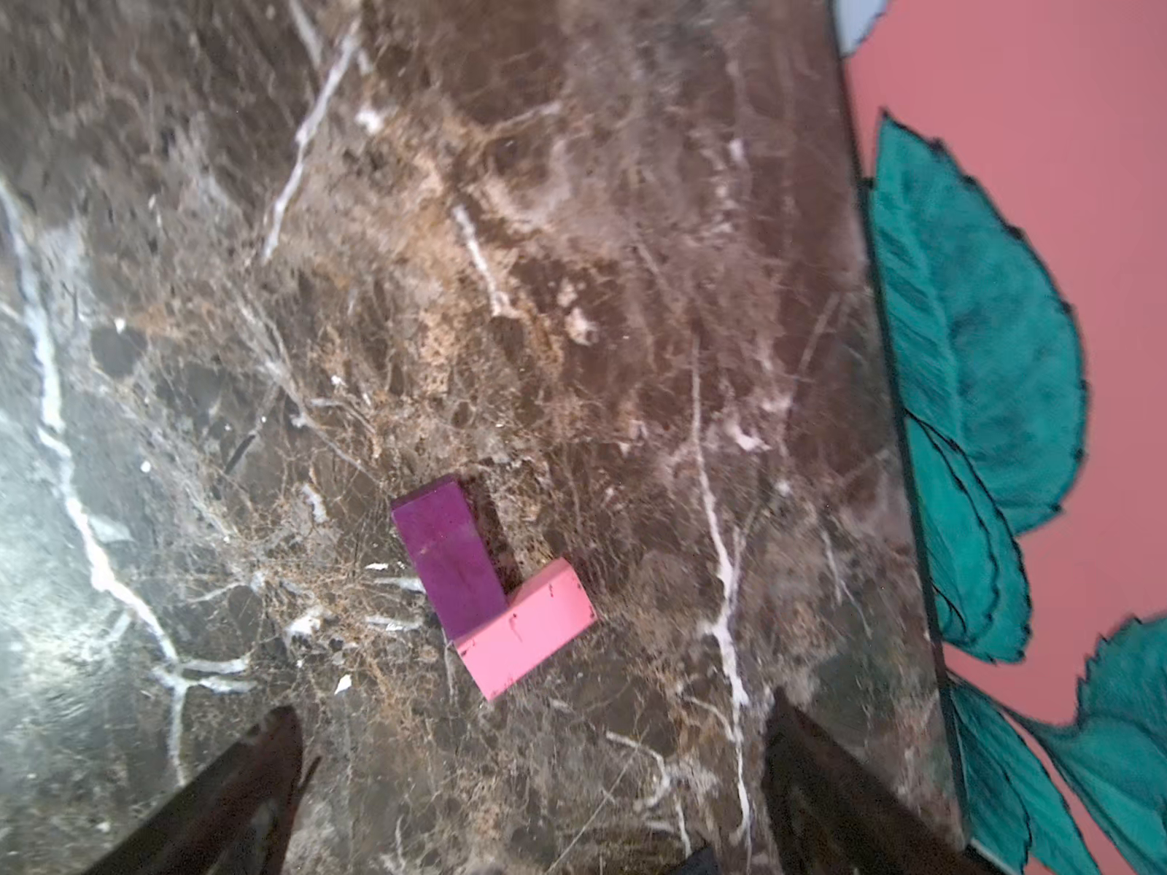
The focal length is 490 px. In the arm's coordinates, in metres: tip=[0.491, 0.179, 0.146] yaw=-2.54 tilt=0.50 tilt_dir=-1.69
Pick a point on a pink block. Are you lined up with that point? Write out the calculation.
Pink block: pixel (529, 628)
Spot straight below the gripper: (440, 554)
Offset right in the picture ≈ 0.040 m
Offset up in the picture ≈ -0.036 m
Picture right, in the arm's axes = (cos(yaw), sin(yaw)) = (cos(-2.54), sin(-2.54)) = (-0.824, -0.566)
Picture up, in the arm's axes = (-sin(yaw), cos(yaw)) = (0.566, -0.824)
Move = offset right · picture right + offset up · picture up = 0.040 · (-0.824, -0.566) + (-0.036) · (0.566, -0.824) = (-0.053, 0.007) m
Goal = tip + move = (0.491, 0.179) + (-0.053, 0.007) = (0.438, 0.186) m
Distance to move = √((-0.053)² + 0.007²) = 0.053 m
Lined up (within 0.02 m)? 0.053 ≥ 0.02, so no
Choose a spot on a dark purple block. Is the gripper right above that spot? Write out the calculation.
Dark purple block: pixel (446, 561)
Spot straight below the gripper: (440, 554)
Offset right in the picture ≈ 0.003 m
Offset up in the picture ≈ -0.003 m
Picture right, in the arm's axes = (cos(yaw), sin(yaw)) = (cos(-2.54), sin(-2.54)) = (-0.824, -0.566)
Picture up, in the arm's axes = (-sin(yaw), cos(yaw)) = (0.566, -0.824)
Move = offset right · picture right + offset up · picture up = 0.003 · (-0.824, -0.566) + (-0.003) · (0.566, -0.824) = (-0.004, 0.001) m
Goal = tip + move = (0.491, 0.179) + (-0.004, 0.001) = (0.487, 0.180) m
Distance to move = √((-0.004)² + 0.001²) = 0.004 m
Lined up (within 0.02 m)? 0.004 < 0.02, so yes
